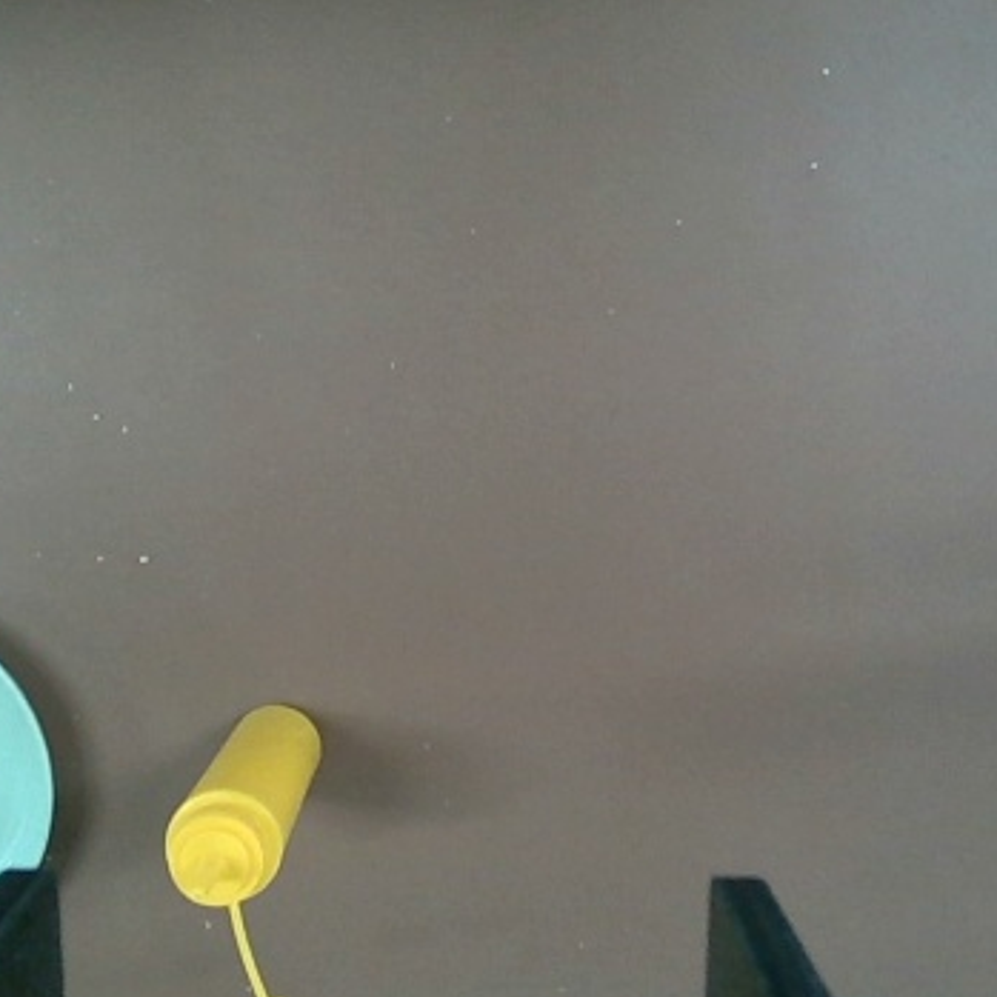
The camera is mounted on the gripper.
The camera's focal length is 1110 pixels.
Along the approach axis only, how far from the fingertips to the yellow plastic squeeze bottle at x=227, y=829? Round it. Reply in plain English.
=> Along the tool axis, the yellow plastic squeeze bottle at x=227, y=829 sits beyond the tool tip by 27 cm.
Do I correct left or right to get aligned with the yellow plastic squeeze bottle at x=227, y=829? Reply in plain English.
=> From the hand's current position, the yellow plastic squeeze bottle at x=227, y=829 is to the left.
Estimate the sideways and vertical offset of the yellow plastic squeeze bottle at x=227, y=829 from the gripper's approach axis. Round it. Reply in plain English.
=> To center the yellow plastic squeeze bottle at x=227, y=829 on the tool axis, the gripper moves 8 cm to the left and 10 cm down.
